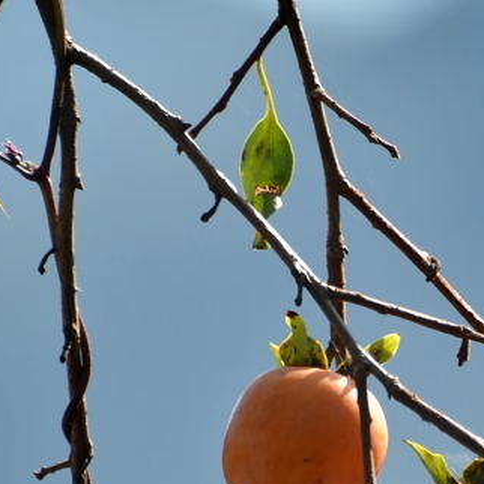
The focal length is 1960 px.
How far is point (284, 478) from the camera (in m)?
0.406
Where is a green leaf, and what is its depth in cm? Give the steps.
Pixel: (266, 161)
Edge pixels: (260, 57), (263, 248)
Apparent size = √((263 - 260)² + (248 - 57)²) = 191 px
Actual size ≈ 4.7 cm
Depth = focal length · actual size / apparent size = 1960 · 4.7 / 191 = 48.2 cm
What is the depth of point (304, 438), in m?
0.404
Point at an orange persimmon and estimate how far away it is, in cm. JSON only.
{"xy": [301, 439], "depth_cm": 40.4}
